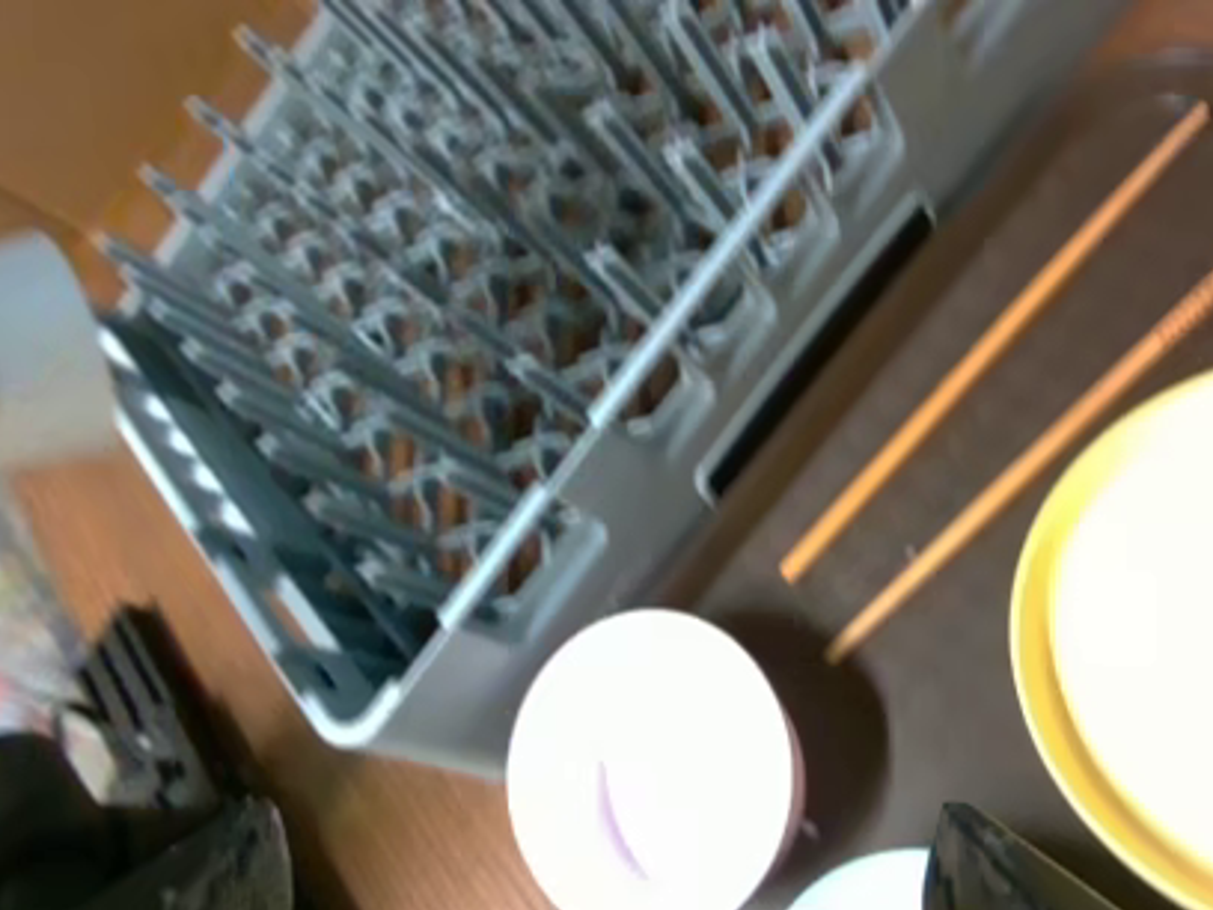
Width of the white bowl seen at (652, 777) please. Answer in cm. 11.9cm
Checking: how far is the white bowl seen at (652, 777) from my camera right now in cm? 40.0cm
